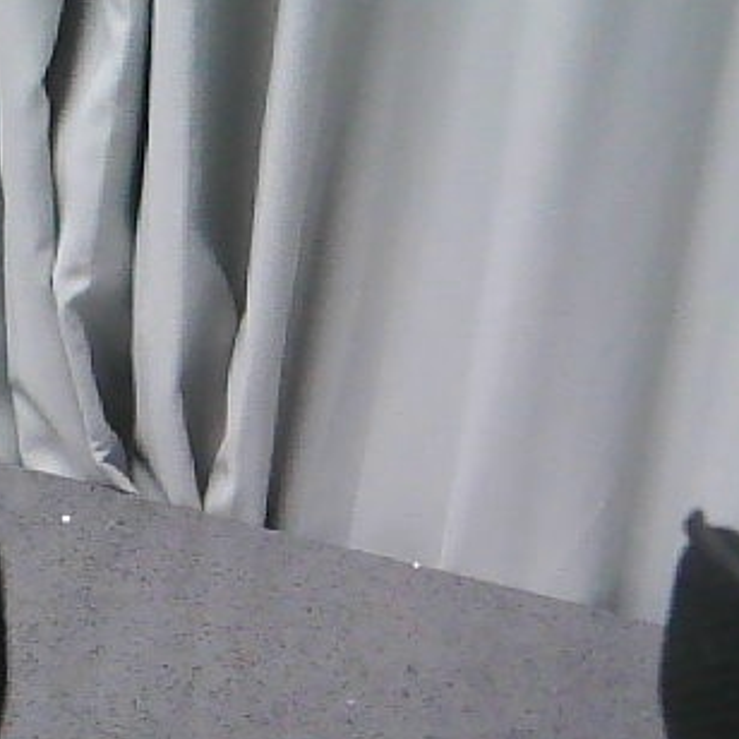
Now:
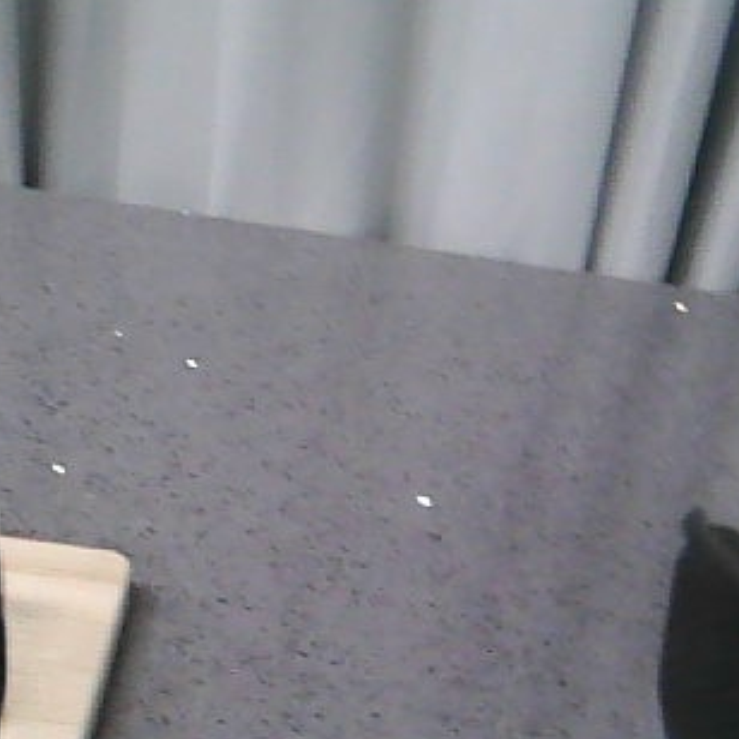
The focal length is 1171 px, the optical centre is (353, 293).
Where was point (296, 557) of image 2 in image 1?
out of view
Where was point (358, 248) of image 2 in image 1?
[590, 619]
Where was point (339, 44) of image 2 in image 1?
[578, 415]
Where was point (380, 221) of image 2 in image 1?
[610, 590]
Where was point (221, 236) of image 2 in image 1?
[451, 595]
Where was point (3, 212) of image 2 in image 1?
[245, 554]
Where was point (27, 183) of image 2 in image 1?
[267, 524]
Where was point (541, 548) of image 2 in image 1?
out of view
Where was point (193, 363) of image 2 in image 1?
out of view
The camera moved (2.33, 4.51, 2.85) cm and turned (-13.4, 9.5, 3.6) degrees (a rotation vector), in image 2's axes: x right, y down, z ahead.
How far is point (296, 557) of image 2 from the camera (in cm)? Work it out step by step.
In image 1: out of view, so can't triangulate
Depth ≈ 45.7 cm
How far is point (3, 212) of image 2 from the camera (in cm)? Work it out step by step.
In image 1: (245, 554)
Lens distortion: small
Without the rotation = (245, 554) rotated by (13.4, -9.5, -3.6) degrees = (57, 291)
Parallax in y = 291 - 212 = 79 px
Pixels from centre = 291 - 293 = -2 px
Depth = (focal length * move down - pixels from centre * move ahead) / parallax = (1171 * 4.51 - (-2) * 2.85) / 79 = (5281.21 - (-5.7)) / 79 = 5286.91 / 79 = 66.9 cm
